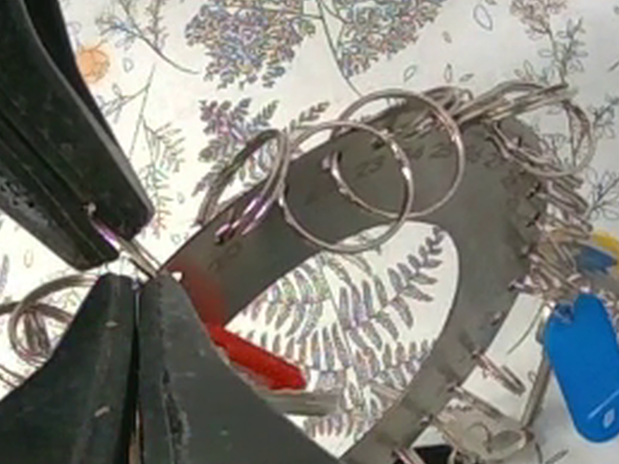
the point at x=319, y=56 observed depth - 16 in
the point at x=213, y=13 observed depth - 17 in
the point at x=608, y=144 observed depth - 14 in
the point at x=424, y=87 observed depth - 15 in
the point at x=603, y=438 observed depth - 12 in
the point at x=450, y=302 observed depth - 14 in
